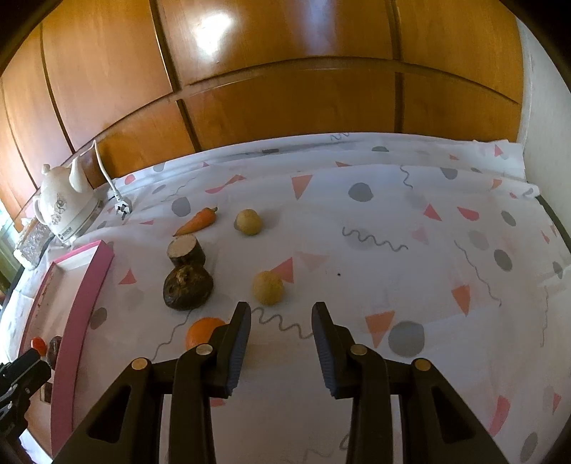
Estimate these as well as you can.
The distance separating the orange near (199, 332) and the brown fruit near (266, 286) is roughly 6 centimeters.
